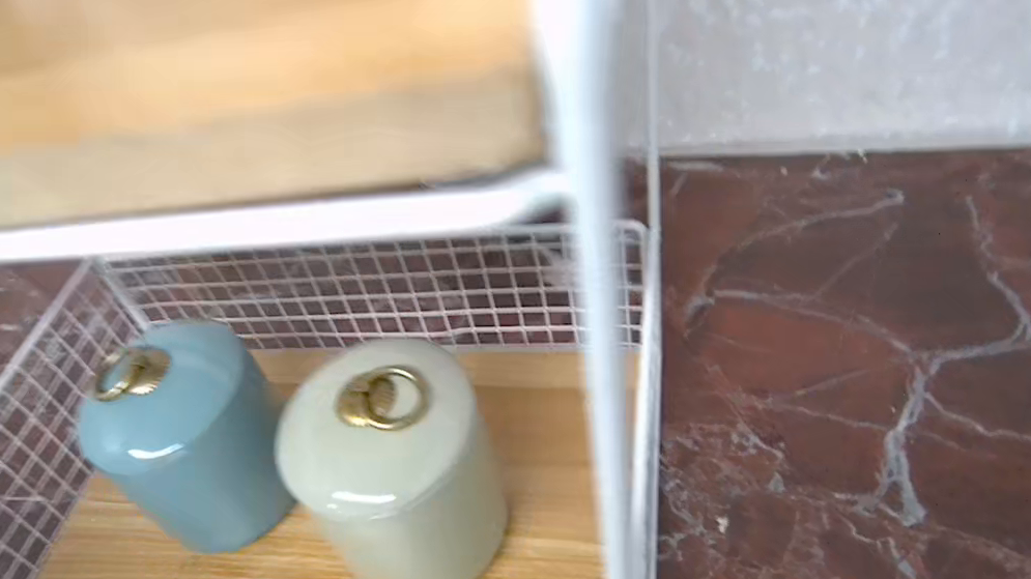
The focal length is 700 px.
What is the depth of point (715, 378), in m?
0.34
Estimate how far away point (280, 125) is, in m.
0.07
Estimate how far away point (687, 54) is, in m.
0.44
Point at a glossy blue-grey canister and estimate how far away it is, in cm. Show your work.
Pixel: (176, 418)
Edges: (117, 353), (281, 517)
Size in the image = √((281 − 117)² + (517 − 353)²) = 232 px
Physical size ≈ 9.8 cm
Depth = focal length × physical size / size in the image = 700 × 9.8 / 232 = 29.6 cm
